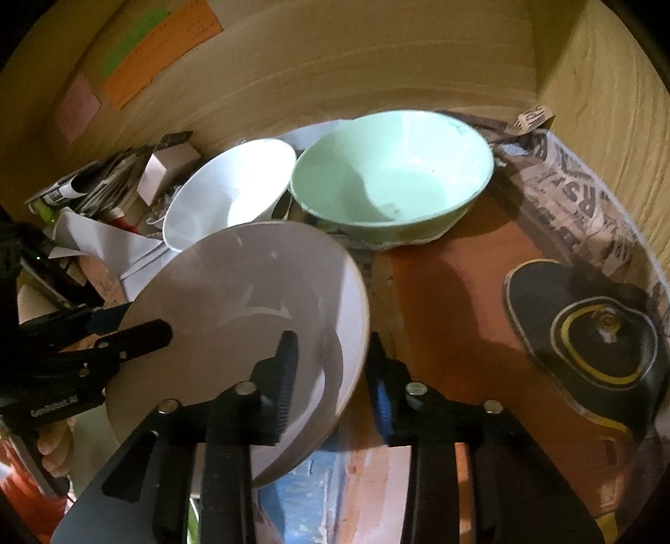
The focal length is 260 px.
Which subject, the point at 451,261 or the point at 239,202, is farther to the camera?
the point at 239,202

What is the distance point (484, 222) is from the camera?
15.7 centimetres

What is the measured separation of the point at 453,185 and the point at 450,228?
0.035 metres

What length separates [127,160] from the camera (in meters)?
0.255

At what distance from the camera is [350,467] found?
0.095 meters

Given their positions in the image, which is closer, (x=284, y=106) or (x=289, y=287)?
(x=289, y=287)

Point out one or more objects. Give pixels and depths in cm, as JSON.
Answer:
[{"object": "mint green bowl", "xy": [389, 176], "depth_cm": 21.2}, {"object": "white bowl", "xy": [230, 193], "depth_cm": 26.7}, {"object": "grey bowl", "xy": [251, 293], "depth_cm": 16.3}]

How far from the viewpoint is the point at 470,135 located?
0.147m

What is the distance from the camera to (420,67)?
0.186 m

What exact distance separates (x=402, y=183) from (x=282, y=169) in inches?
4.25

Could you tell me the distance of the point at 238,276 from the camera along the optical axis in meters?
0.164

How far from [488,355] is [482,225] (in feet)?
0.310

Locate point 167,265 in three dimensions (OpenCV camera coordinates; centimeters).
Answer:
(-11.3, -0.6, 15.7)

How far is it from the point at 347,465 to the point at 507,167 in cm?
26.1

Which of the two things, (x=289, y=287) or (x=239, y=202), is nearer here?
(x=289, y=287)

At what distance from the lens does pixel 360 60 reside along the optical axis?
0.192 meters

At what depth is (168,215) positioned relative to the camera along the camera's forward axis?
22.2 centimetres

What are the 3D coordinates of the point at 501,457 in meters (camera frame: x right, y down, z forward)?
(0.048, 0.051, 0.045)
